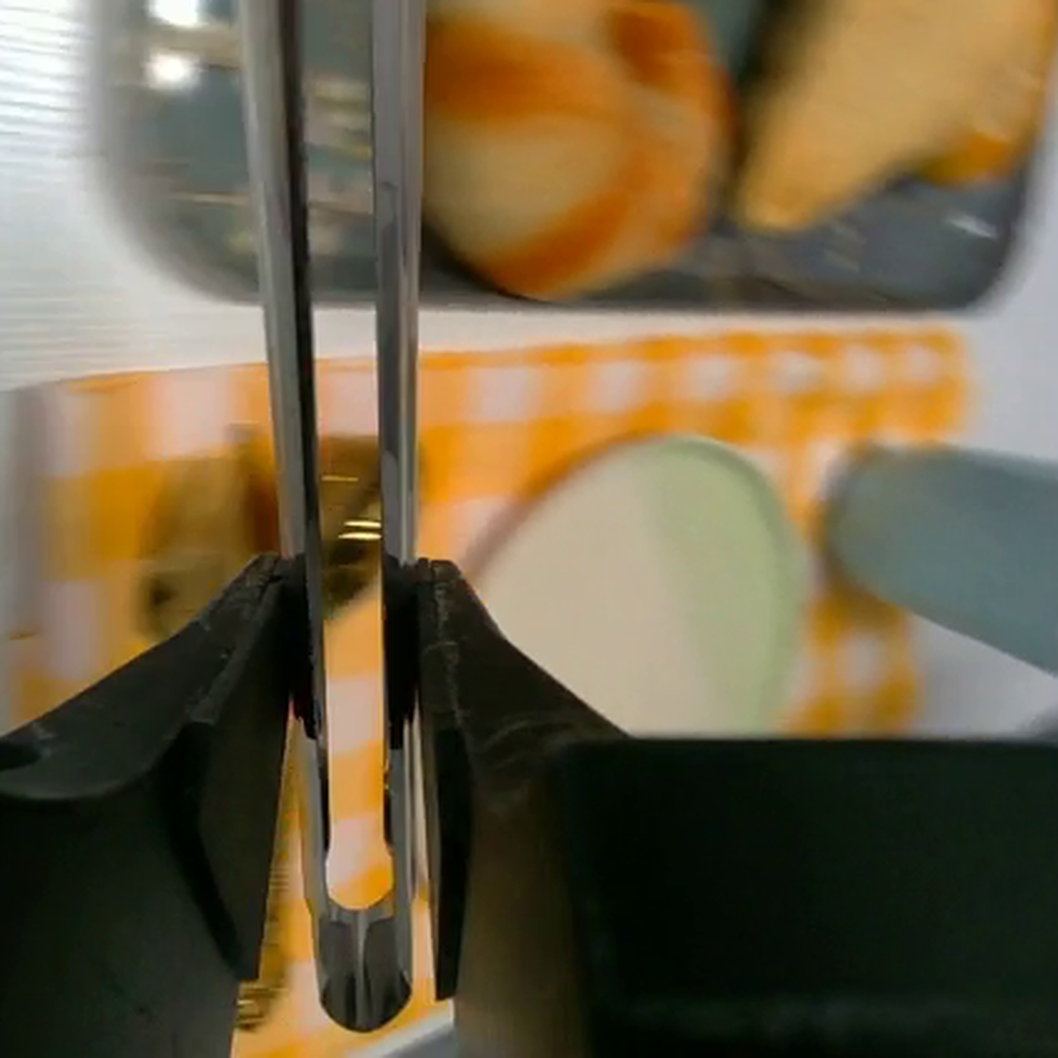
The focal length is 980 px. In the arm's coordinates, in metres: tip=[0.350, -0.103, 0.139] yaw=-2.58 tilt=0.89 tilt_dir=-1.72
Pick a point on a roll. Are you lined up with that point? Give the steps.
Roll: at (571, 138)
Spot straight below the gripper: (91, 454)
Gap right in the image: about 0.113 m
Gap up in the image: about 0.072 m
Image right, in the arm's axes = (cos(yaw), sin(yaw)) = (cos(-2.58), sin(-2.58)) = (-0.846, -0.533)
Image up, in the arm's axes = (-sin(yaw), cos(yaw)) = (0.533, -0.846)
Move = gap right * image right + gap up * image up = 0.113 * (-0.846, -0.533) + 0.072 * (0.533, -0.846) = (-0.057, -0.121) m
New position = tip + move = (0.350, -0.103) + (-0.057, -0.121) = (0.293, -0.224) m
Distance to move = sqrt((-0.057)^2 + (-0.121)^2) = 0.134 m
Lined up (within 0.02 m)? 0.134 >= 0.02, so no
